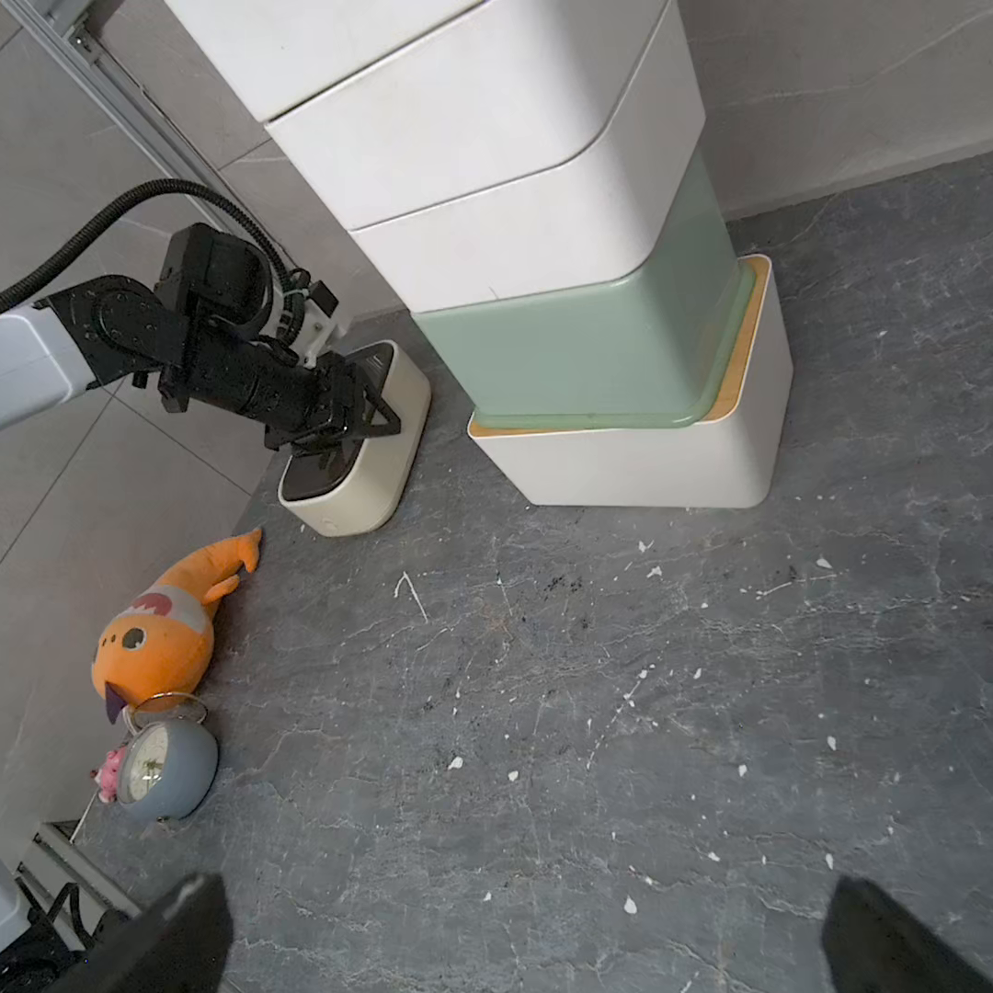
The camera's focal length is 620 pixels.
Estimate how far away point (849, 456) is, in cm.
41.1
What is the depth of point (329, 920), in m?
0.450
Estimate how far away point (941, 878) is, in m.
0.293
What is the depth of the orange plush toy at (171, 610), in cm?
61.3
